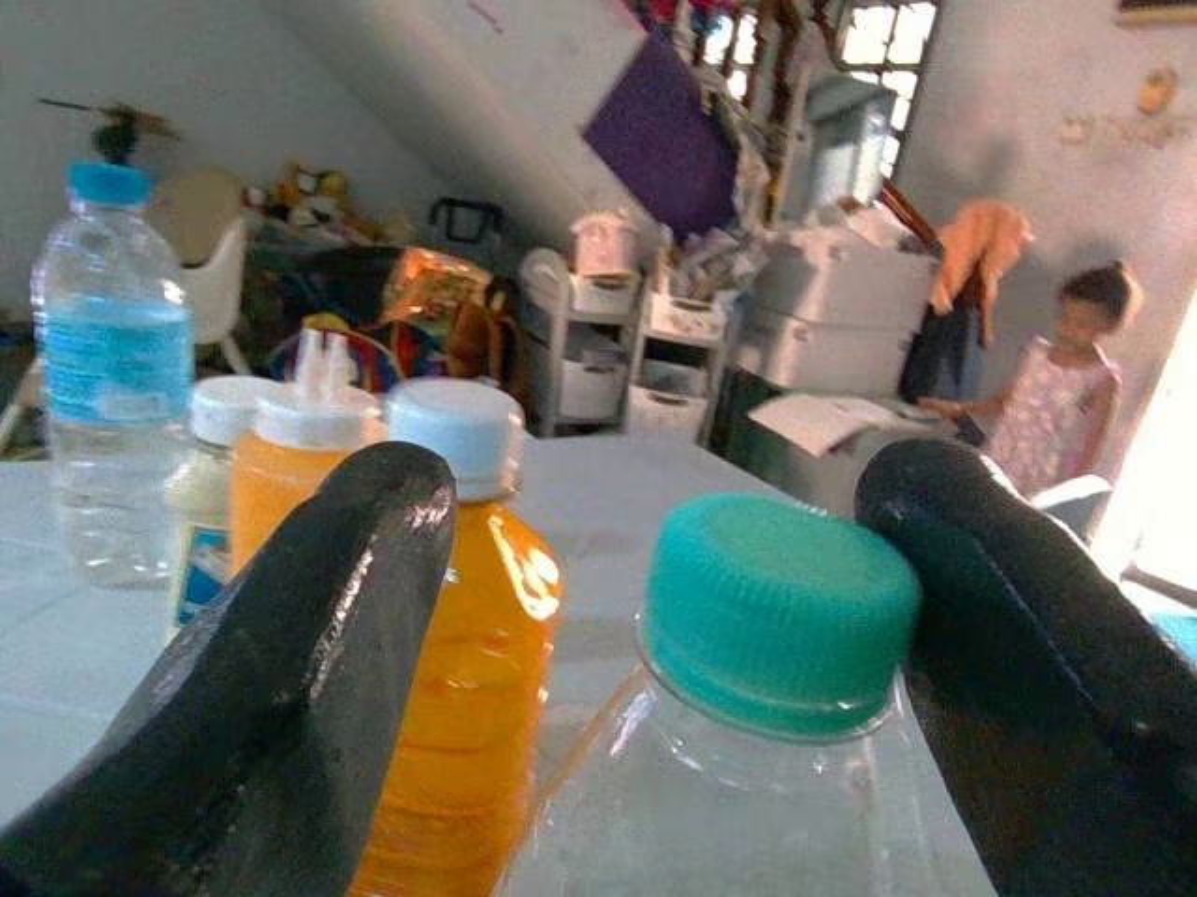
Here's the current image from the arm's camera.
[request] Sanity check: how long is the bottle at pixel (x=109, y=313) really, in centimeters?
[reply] 22.9 centimeters.
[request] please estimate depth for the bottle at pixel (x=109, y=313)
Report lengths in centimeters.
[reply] 38.2 centimeters.
